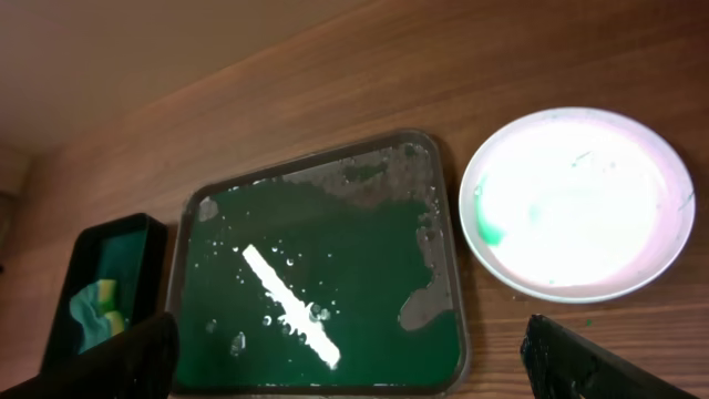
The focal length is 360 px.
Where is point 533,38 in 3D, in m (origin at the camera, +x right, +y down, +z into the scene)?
(0.223, -0.195, 0.436)

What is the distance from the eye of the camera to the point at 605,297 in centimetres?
29.7

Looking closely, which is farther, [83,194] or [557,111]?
[83,194]

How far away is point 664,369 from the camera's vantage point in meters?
0.280

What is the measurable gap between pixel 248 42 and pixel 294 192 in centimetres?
31.9

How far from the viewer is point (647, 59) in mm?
372

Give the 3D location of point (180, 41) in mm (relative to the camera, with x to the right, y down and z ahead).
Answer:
(-300, -274, 625)

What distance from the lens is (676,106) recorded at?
13.55 inches

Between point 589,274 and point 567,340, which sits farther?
point 589,274

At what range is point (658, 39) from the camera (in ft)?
1.227

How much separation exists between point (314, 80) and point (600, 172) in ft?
1.341

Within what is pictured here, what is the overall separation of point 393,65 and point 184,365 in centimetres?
49.8

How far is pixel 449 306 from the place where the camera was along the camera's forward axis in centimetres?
36.2

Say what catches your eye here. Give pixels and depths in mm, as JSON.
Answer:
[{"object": "dark green tray", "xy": [366, 244], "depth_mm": 426}, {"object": "plate", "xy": [576, 205], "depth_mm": 346}]

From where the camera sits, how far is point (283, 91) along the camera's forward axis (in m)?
0.593

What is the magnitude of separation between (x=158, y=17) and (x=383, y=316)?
0.578 meters

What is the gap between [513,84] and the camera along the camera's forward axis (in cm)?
42.4
